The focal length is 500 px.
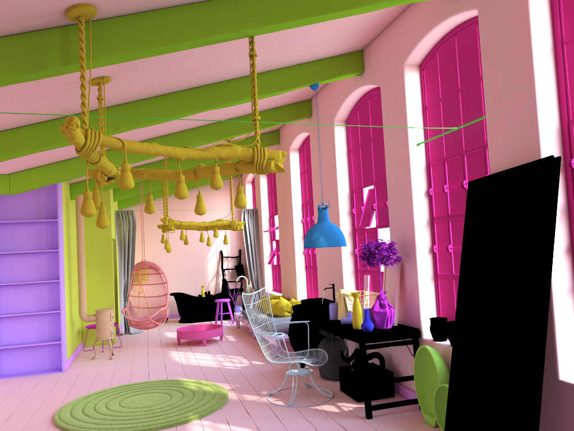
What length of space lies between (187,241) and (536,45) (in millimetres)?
7599

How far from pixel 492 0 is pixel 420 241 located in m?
2.35

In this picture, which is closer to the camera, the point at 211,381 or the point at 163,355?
the point at 211,381

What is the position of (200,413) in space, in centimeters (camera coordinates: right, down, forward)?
(-90, 200, 517)

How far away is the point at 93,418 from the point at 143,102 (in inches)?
133

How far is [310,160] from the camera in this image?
29.5 ft

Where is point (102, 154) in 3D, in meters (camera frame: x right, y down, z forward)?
(-1.60, -0.58, 4.33)

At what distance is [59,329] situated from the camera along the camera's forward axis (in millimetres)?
7841

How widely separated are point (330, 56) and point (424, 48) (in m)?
1.35

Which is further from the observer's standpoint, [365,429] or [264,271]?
[264,271]

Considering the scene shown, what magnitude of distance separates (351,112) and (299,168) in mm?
2545

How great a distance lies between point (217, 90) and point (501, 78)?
308 cm

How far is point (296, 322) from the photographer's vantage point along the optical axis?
6.15m

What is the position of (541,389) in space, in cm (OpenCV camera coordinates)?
(156, 103, 305)

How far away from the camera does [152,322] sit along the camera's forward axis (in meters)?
9.33

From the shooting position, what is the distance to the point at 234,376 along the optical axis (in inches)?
268

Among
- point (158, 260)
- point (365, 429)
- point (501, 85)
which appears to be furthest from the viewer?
point (158, 260)

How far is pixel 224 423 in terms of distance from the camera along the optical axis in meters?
4.94

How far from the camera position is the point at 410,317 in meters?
5.33

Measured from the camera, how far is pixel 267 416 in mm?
5097

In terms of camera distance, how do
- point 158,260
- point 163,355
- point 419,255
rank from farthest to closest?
point 158,260 → point 163,355 → point 419,255

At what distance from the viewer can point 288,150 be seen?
374 inches

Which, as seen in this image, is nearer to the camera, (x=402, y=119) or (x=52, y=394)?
(x=402, y=119)
